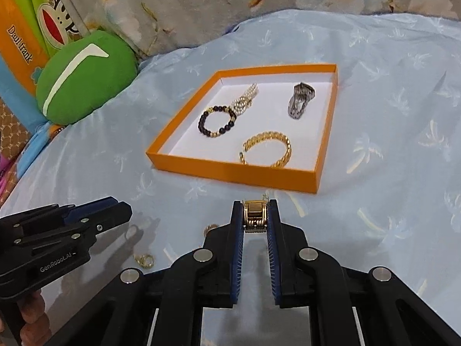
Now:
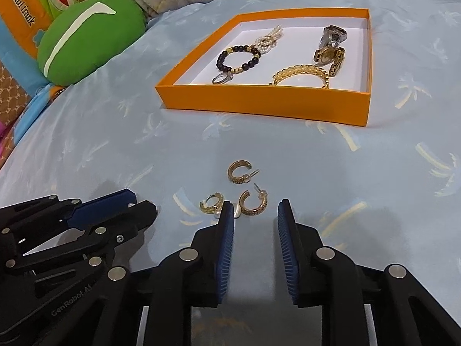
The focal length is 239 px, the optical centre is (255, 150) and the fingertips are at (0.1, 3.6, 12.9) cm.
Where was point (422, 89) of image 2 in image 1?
[376, 150]
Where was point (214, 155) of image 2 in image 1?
[194, 217]
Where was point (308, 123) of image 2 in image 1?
[267, 192]
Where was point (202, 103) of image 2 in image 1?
[184, 169]
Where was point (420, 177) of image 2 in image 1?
[355, 239]
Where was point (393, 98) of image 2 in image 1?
[346, 163]
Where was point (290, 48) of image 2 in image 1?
[265, 103]
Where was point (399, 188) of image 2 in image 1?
[334, 249]
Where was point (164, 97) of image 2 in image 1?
[153, 160]
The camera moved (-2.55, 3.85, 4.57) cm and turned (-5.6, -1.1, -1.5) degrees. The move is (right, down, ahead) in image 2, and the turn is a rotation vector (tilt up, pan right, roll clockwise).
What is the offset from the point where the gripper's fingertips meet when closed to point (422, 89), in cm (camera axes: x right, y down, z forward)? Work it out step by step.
Match in image 1: (376, 150)
Lens distortion: too large to triangulate
Estimated depth ~ 17.7 cm
Right of the camera ~ 15.6 cm
Down from the camera ~ -5.6 cm
Offset = (right, down, depth) - fingertips = (15.6, -5.6, 17.7) - (0.1, 3.6, 12.9) = (15.5, -9.2, 4.8) cm
Between the fingers? no
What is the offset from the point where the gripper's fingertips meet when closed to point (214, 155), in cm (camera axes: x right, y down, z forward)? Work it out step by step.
Match in image 1: (194, 217)
Lens distortion: too large to triangulate
Estimated depth ~ 18.5 cm
Right of the camera = (x - centre x) * depth / focal length = (214 - 255) * 18.5 / 239 = -3.2 cm
Down from the camera = (y - centre y) * depth / focal length = (155 - 150) * 18.5 / 239 = 0.4 cm
Offset = (right, down, depth) - fingertips = (-3.2, 0.4, 18.5) - (0.1, 3.6, 12.9) = (-3.3, -3.2, 5.6) cm
Between the fingers? no
